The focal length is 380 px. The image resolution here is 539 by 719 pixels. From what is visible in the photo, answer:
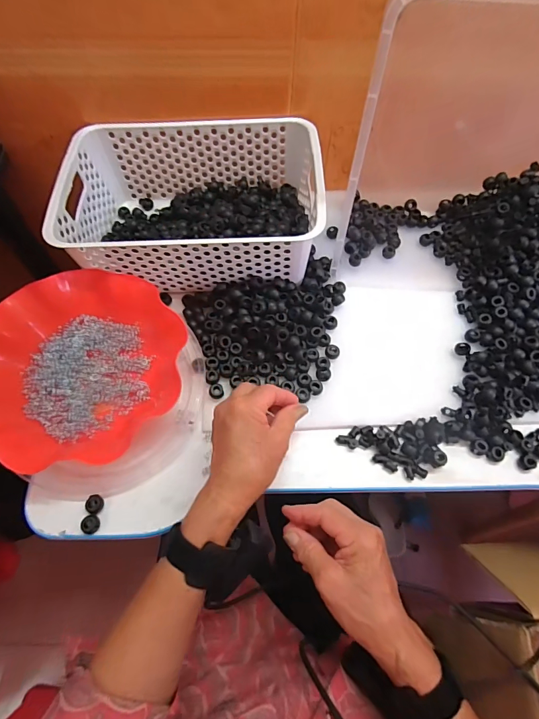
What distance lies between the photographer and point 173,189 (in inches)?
22.51

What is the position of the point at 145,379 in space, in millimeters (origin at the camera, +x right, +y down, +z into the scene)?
(-148, 23, 455)

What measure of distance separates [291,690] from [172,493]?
0.202 meters

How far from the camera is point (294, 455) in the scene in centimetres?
41.8

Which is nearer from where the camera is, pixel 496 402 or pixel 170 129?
pixel 496 402

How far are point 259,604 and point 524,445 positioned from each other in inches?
14.16

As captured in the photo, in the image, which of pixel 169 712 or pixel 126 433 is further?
pixel 126 433

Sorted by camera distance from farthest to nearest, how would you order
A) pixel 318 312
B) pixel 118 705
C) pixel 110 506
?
pixel 318 312, pixel 110 506, pixel 118 705

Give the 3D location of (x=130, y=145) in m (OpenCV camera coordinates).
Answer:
(-0.188, -0.288, 0.516)

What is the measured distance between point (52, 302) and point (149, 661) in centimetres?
37.9

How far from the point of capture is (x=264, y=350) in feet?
1.483

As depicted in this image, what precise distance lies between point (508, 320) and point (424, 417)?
165mm

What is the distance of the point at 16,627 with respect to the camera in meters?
0.924

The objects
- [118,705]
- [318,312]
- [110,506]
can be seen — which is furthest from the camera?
[318,312]

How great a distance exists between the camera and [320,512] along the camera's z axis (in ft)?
1.155

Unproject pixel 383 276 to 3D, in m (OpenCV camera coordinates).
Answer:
(0.156, -0.113, 0.522)

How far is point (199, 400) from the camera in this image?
438 mm

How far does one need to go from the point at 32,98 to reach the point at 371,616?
693mm

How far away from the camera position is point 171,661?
295 mm

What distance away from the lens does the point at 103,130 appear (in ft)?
1.633

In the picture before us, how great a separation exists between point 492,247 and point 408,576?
80.9 cm

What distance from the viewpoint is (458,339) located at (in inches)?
18.90
